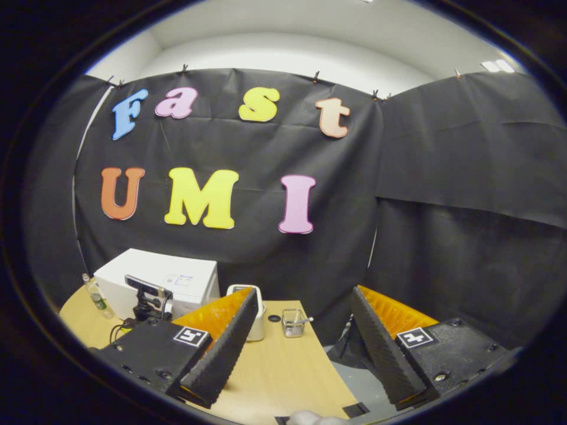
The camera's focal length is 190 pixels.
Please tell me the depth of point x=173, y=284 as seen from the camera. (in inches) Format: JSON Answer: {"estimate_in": 18.3}
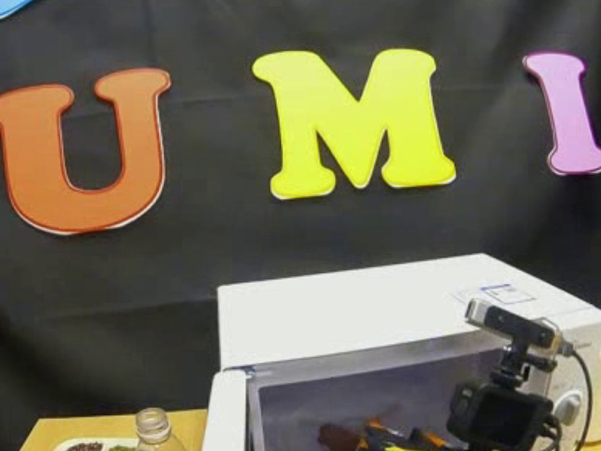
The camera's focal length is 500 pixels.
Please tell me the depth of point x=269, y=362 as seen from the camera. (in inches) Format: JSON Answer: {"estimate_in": 15.3}
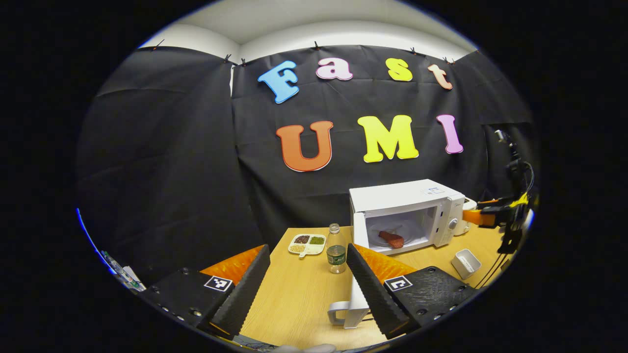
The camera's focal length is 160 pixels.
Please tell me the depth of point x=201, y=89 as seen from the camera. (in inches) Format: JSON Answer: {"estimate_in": 20.8}
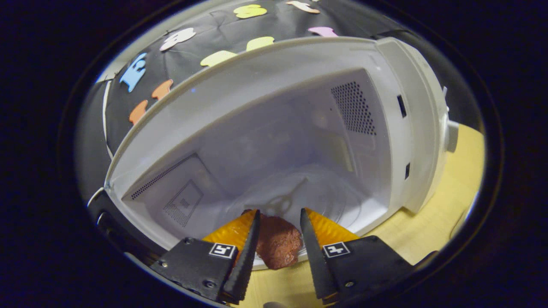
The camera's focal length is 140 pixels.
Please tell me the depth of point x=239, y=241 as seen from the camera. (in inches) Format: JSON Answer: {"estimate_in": 3.0}
